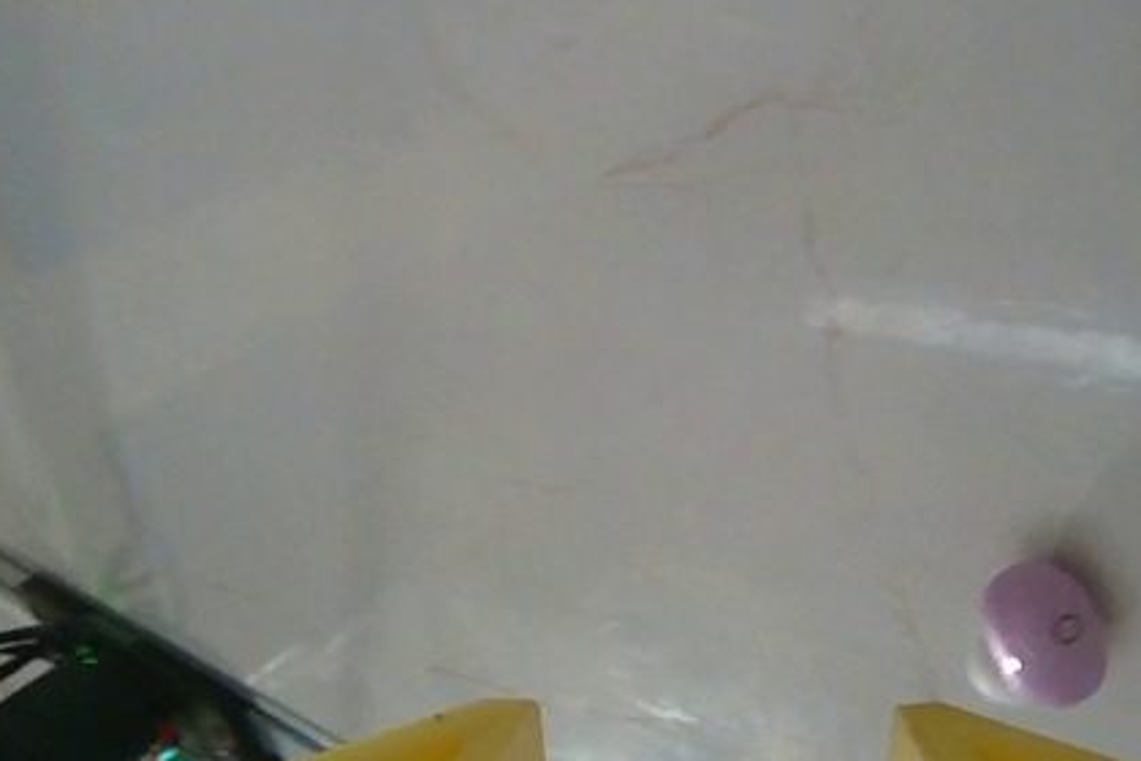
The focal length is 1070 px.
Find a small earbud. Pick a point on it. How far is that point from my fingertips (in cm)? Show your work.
Where the fingertips would meet: pixel (716, 751), depth ≈ 9.4 cm
Small earbud: pixel (1044, 629), depth ≈ 15.0 cm
Forward = object depth − fingertip depth = 15.0 − 9.4 = 5.6 cm
Right of the fingertips ≈ 4.7 cm
Down from the fingertips ≈ 0.3 cm
Distance = √(forward² + right² + down²) = √(5.6² + 4.7² + 0.3²) = 7.3 cm
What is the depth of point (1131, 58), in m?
0.117
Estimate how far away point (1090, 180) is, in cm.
12.7
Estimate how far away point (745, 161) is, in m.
0.156
